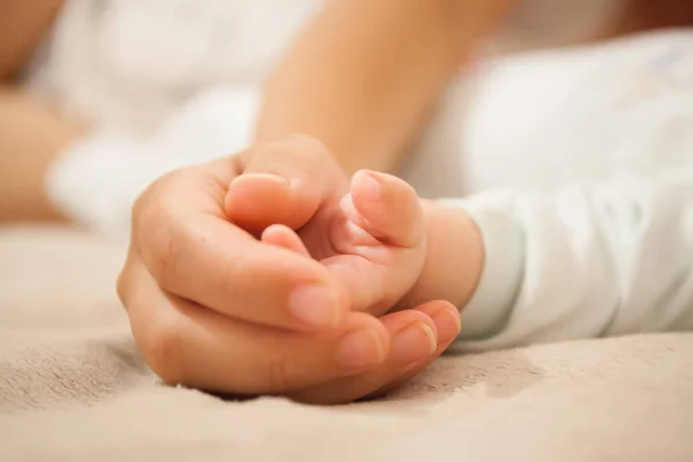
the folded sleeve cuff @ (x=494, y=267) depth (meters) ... 0.36
